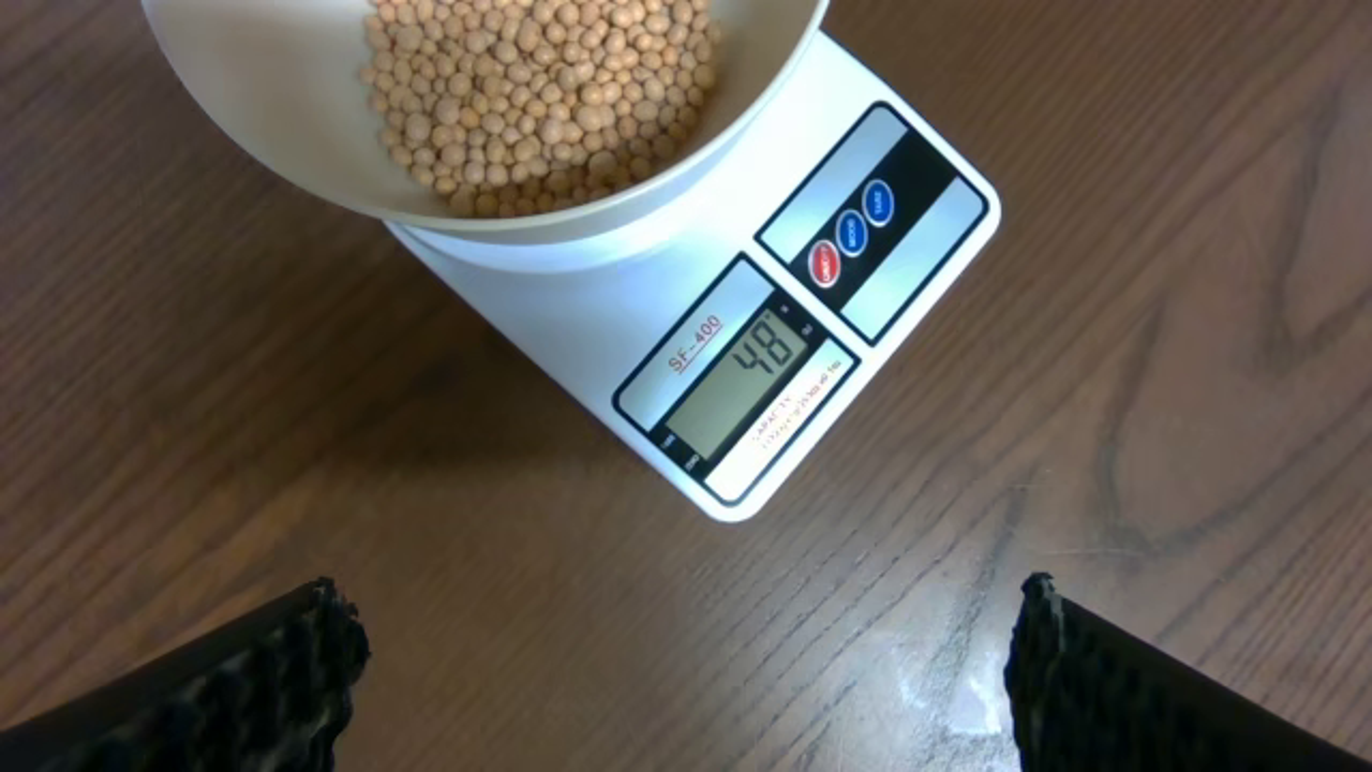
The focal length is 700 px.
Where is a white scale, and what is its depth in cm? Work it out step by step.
Position in the image: (717, 342)
Opposite edges: (561, 382), (851, 55)
Size in the image = sqrt((851 - 561)**2 + (382 - 55)**2) = 437 px
Actual size ~ 15.4 cm
Distance from the camera = focal length * actual size / size in the image = 700 * 15.4 / 437 = 24.7 cm
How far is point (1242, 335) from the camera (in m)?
0.257
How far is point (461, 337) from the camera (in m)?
0.255
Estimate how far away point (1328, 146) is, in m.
0.265
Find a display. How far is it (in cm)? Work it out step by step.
Position in the image: (764, 354)
Opposite edges: (686, 440), (788, 328)
Size in the image = sqrt((788 - 686)**2 + (440 - 328)**2) = 151 px
Actual size ~ 5.2 cm
Distance from the camera = focal length * actual size / size in the image = 700 * 5.2 / 151 = 24.1 cm
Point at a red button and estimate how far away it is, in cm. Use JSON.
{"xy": [826, 264], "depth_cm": 24.2}
